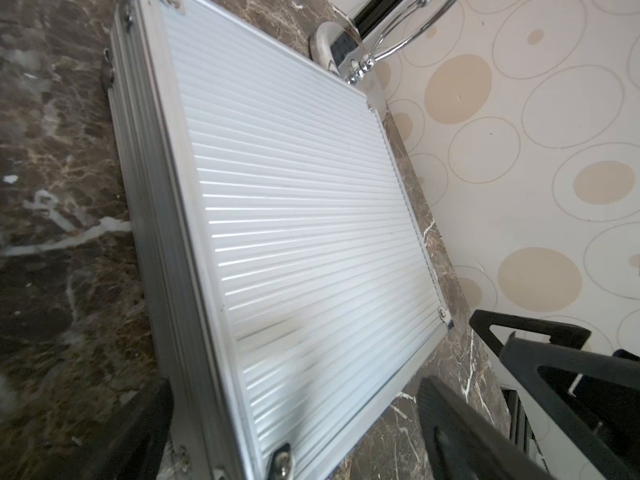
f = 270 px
whether the point at (189, 394) is farther from the viewer than the point at (467, 177)
Answer yes or no.
=> No
How far off is the point at (85, 329) from whoever took this picture? No need to be exact.
=> Roughly 104 mm
How far does the point at (243, 179) lie from the point of view of this shot? No need to be exact.
=> Roughly 116 mm
distance from camera to the point at (218, 205)? No need to be exact.
=> Roughly 102 mm
What distance separates the point at (85, 329) from the point at (218, 205)? No need to be exact.
=> Roughly 77 mm
From this vantage point, how far off is the point at (95, 329)? No need to be exact.
=> Roughly 107 mm
Tell me the distance from the viewpoint to the point at (82, 228). No need to be exact.
=> Roughly 113 mm
